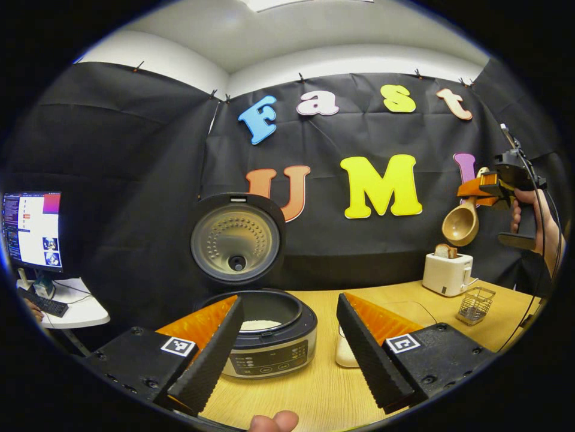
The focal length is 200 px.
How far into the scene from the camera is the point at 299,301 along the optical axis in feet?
1.108

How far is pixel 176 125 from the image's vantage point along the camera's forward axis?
0.811m

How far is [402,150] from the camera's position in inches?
26.18

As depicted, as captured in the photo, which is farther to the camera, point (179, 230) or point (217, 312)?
point (179, 230)

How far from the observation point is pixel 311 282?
0.788 m

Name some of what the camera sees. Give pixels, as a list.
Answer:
- wooden table (318, 390)
- small white desk (72, 300)

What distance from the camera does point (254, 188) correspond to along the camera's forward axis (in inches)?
35.96

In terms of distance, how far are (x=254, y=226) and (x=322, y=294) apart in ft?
1.650

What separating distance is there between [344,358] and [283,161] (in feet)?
2.916

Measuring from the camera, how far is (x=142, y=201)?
2.290ft

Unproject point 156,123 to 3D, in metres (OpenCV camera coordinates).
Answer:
(-0.676, -0.538, 0.697)

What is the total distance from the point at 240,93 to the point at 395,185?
1232mm

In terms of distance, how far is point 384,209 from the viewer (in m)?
0.697

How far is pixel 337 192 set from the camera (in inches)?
30.61

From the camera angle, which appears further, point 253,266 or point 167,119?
point 167,119

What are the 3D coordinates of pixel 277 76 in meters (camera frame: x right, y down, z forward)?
(-0.079, -1.140, 1.022)

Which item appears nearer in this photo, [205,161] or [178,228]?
[178,228]

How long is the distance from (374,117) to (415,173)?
35.5 cm
